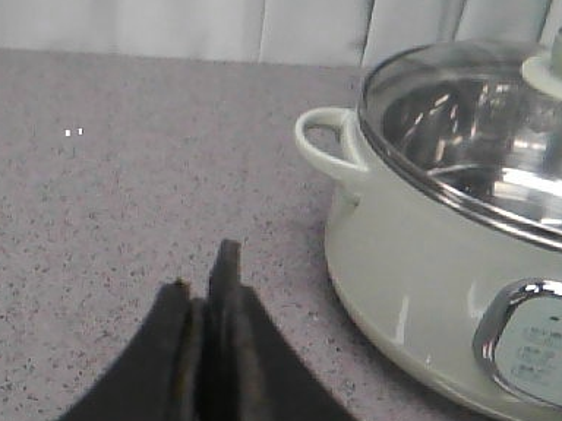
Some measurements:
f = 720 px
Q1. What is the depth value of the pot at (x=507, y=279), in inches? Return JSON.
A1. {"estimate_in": 13.7}

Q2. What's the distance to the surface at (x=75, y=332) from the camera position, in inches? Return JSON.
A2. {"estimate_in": 17.1}

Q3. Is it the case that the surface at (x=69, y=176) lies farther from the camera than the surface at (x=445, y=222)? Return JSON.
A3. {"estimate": true}

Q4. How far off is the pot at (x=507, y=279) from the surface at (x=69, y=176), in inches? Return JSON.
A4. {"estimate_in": 14.1}

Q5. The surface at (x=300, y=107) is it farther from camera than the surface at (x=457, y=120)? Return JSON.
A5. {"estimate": true}

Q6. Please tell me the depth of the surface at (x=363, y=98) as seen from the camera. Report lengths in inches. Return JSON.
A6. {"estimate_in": 17.0}

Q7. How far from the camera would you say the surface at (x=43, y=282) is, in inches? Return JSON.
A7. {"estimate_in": 18.4}

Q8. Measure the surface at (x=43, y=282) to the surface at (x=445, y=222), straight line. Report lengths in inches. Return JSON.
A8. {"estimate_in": 10.4}

